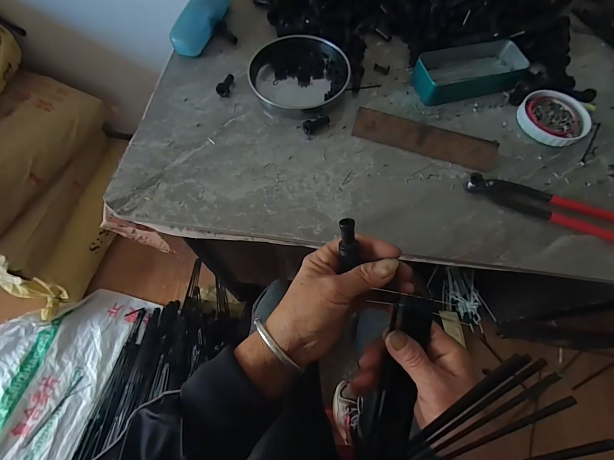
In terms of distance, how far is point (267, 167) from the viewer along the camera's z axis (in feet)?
1.300

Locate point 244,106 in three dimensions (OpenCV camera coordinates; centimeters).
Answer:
(-9.0, -17.7, 44.2)

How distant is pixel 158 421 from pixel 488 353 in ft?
3.802

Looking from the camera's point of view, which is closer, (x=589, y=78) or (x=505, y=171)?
(x=505, y=171)

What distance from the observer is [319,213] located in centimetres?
37.0

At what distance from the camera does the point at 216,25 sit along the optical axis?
1.619 feet

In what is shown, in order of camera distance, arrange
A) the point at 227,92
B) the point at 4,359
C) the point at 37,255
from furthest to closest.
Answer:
1. the point at 4,359
2. the point at 37,255
3. the point at 227,92

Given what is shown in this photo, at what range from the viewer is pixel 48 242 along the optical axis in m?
0.944

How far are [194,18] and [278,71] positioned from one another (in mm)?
149

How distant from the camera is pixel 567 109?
44.0 centimetres

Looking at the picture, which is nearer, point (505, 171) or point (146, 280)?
point (505, 171)

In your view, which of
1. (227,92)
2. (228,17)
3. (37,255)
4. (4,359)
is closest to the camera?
(227,92)

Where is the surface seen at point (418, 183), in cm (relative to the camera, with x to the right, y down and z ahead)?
(14.2, -5.9, 39.2)

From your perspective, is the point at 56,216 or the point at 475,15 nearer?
the point at 475,15

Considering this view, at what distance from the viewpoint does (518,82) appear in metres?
0.465

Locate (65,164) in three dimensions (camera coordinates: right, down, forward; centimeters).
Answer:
(-74.7, -20.2, 95.1)

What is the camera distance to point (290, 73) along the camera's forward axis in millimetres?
475

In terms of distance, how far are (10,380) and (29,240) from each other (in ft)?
1.702

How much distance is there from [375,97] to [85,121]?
3.389ft

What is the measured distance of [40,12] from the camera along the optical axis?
0.938 m

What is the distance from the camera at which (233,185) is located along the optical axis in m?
0.385

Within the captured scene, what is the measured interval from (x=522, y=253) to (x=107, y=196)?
49.5 cm

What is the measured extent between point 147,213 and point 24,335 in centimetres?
109.1
